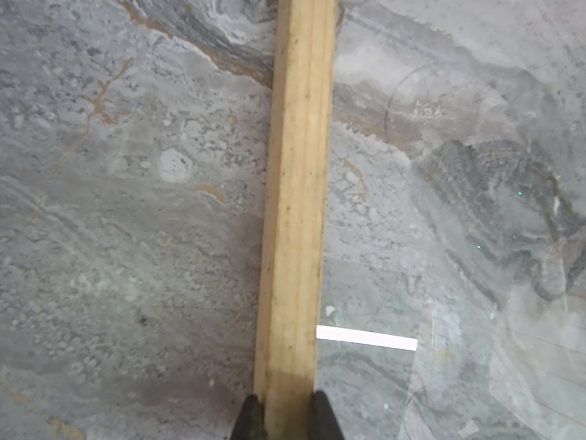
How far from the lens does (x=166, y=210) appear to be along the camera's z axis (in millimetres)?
104

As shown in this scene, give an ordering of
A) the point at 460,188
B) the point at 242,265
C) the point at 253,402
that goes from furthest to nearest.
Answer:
the point at 460,188
the point at 242,265
the point at 253,402

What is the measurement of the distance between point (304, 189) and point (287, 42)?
1.65 inches

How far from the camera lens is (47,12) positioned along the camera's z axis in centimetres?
9.7

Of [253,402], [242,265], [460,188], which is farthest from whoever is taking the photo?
[460,188]

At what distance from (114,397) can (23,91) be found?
90mm

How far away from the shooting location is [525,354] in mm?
141

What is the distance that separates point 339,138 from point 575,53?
0.120 m

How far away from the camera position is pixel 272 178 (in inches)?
4.03

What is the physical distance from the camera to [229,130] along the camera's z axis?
0.110 meters

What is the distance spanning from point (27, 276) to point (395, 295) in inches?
4.79

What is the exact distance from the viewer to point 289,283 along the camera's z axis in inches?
3.72

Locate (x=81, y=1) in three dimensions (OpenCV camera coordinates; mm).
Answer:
(-65, -62, 99)

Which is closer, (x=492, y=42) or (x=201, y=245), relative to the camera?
(x=201, y=245)

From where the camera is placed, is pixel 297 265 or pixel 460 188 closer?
pixel 297 265

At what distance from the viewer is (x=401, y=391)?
0.126 meters

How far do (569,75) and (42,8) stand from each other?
0.203 metres

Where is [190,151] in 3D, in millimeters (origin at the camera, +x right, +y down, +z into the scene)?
(-34, -21, 107)

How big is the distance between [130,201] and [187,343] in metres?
0.046

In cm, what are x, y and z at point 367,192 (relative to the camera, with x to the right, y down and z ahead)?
(2.7, -0.9, 12.3)

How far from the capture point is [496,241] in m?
0.138

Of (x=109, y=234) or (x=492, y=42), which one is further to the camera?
(x=492, y=42)

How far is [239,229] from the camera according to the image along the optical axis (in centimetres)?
11.0
